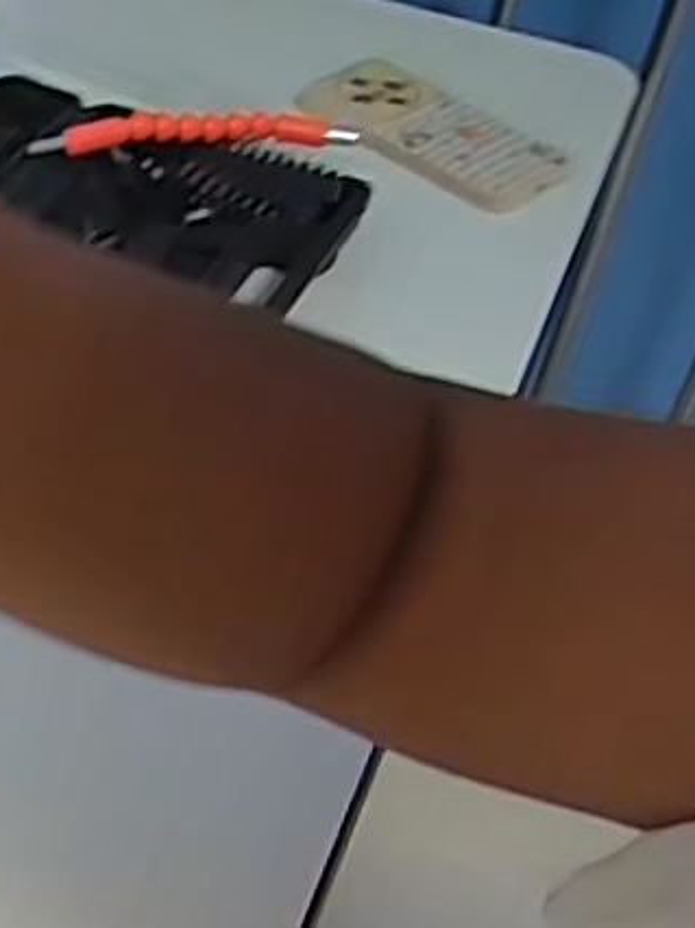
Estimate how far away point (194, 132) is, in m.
0.674
